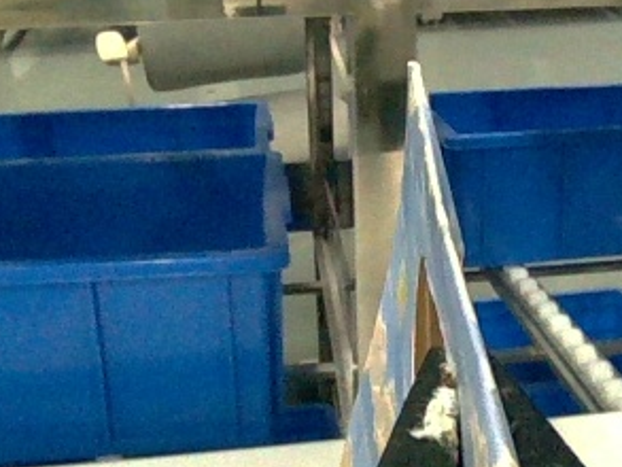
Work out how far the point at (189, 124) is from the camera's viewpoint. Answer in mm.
Roughly 1242 mm from the viewpoint.
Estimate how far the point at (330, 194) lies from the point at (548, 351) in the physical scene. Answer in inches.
About 17.0 in.
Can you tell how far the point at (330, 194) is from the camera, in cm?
Maybe 121.3 cm.
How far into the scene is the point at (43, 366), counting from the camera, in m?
I'd estimate 0.667 m.
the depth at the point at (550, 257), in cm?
The camera is 105.3 cm from the point at (550, 257).
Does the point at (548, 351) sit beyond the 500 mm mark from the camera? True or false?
true
